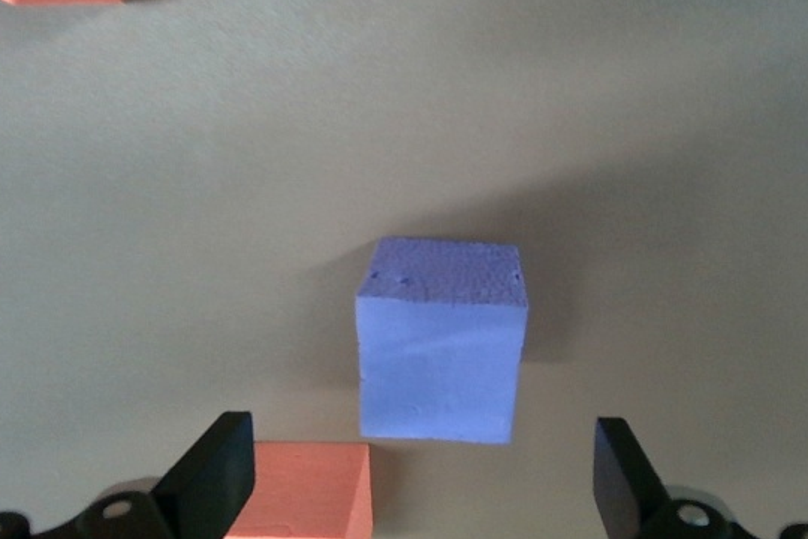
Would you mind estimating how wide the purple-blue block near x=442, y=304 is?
2.3 inches
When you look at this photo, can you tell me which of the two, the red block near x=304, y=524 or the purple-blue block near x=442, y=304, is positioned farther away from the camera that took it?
The red block
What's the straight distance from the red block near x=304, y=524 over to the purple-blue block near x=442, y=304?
5.2 inches
